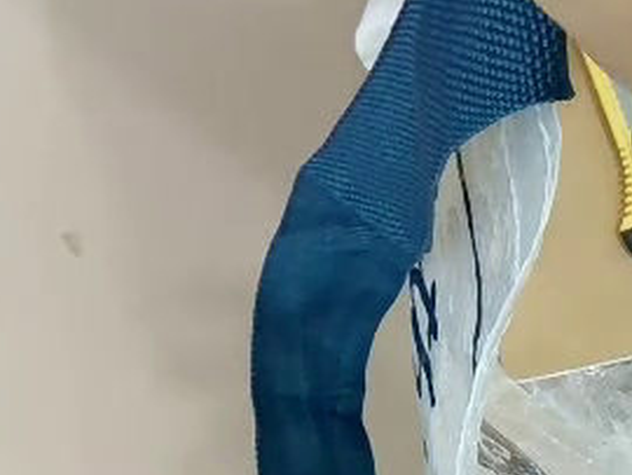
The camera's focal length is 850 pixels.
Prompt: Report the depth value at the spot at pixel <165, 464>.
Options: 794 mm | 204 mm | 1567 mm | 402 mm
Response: 402 mm

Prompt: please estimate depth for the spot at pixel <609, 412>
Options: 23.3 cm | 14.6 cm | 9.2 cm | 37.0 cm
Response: 37.0 cm

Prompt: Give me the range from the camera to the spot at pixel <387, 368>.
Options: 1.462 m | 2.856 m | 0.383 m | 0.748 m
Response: 0.383 m

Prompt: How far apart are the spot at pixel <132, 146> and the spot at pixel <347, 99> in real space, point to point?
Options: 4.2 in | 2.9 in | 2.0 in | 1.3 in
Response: 4.2 in

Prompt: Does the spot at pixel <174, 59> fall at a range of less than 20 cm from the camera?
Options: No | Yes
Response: No

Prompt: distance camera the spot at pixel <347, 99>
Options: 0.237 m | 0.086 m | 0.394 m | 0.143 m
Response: 0.394 m

